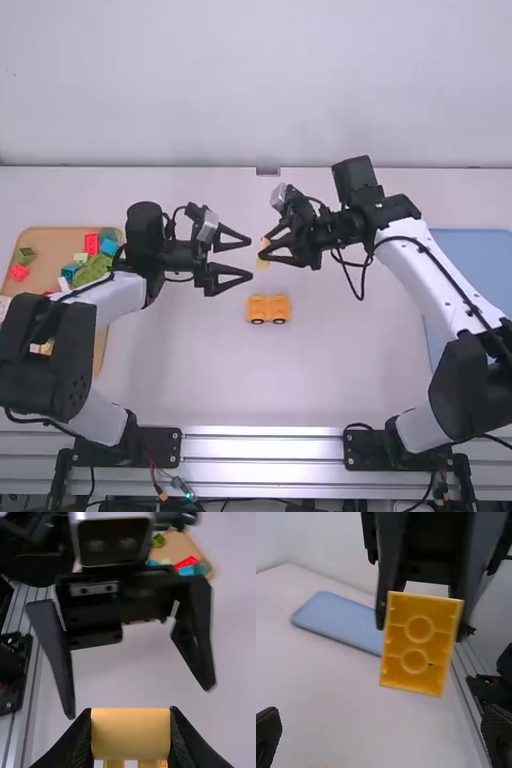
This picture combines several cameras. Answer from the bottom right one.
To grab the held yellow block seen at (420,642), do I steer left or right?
For the held yellow block seen at (420,642), it's right.

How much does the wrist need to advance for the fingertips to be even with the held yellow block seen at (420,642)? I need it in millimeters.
About 16 millimeters.

